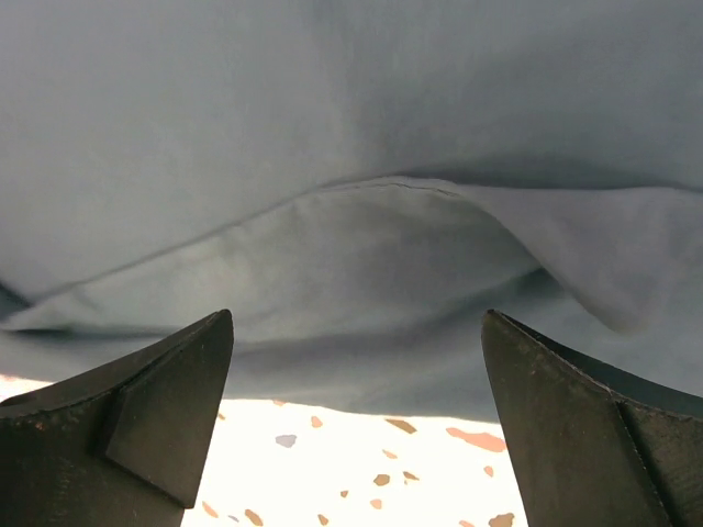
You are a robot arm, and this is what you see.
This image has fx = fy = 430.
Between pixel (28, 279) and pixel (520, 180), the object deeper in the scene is pixel (28, 279).
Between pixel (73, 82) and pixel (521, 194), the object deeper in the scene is pixel (73, 82).
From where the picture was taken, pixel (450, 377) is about 0.200m away.
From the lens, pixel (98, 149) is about 0.208m away.
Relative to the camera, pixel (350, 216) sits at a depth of 0.181m.
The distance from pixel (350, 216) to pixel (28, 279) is 0.228m.
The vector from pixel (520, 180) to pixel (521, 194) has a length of 0.005m.
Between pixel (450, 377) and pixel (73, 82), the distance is 0.221m.
